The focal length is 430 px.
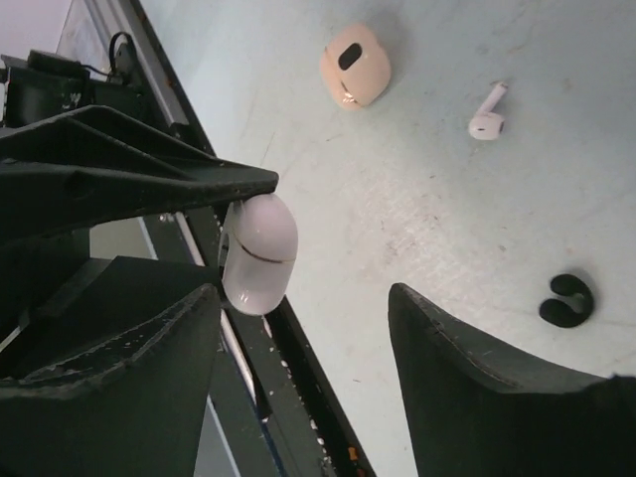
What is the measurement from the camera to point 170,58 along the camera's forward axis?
0.47 m

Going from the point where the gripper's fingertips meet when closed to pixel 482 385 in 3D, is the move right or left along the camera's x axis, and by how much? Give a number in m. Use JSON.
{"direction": "right", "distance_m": 0.032}

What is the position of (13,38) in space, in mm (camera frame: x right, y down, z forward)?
(-482, -317, 655)

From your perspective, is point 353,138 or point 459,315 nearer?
point 459,315

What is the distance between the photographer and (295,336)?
357 mm

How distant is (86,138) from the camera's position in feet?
0.49

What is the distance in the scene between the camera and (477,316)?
25.4cm

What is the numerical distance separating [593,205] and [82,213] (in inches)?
8.84

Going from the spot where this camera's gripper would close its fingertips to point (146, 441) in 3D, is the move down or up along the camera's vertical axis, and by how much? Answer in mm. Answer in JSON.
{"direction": "down", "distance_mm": 21}

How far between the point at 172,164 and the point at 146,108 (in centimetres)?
37.1

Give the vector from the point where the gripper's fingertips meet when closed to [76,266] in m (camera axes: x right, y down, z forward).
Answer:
(-0.099, -0.006, 0.031)

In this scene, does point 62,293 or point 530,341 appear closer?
point 62,293

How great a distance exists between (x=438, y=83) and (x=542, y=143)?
2.87 inches

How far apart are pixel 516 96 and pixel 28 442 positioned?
0.26 meters

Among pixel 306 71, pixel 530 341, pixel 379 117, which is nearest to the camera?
pixel 530 341

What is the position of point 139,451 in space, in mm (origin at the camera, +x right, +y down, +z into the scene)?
(-33, 39, 77)

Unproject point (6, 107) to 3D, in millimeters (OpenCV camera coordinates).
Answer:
(-286, -120, 380)

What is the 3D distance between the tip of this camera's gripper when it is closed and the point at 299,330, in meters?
0.21

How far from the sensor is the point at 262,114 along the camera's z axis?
14.66 inches

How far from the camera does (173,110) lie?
0.46 metres

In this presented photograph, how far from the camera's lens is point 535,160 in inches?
9.08

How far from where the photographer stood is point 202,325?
0.403 feet

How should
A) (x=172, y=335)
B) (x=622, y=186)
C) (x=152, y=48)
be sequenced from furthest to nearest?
(x=152, y=48) → (x=622, y=186) → (x=172, y=335)

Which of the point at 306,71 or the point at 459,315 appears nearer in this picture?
the point at 459,315

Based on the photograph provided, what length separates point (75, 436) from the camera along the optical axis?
0.185ft

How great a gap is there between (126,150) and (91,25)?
58.8 cm

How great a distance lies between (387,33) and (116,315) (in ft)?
0.80
